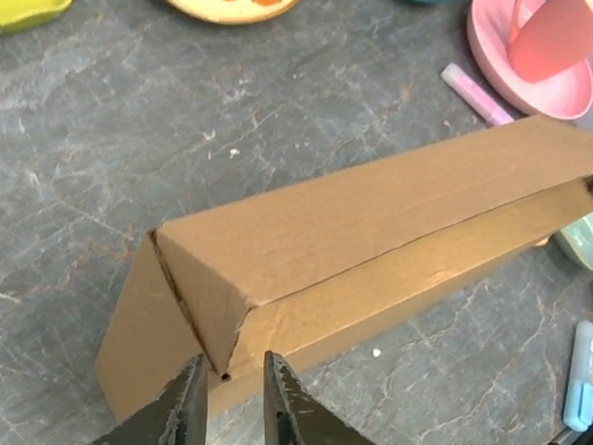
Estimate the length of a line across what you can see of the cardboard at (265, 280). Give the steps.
Real size: about 30.4 cm
Edges: (97, 363), (578, 129)
Size in pixels = sqrt((578 - 97)^2 + (363 - 129)^2) = 535 px
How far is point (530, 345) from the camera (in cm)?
50.2
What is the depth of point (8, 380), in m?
0.313
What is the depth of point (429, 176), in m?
0.229
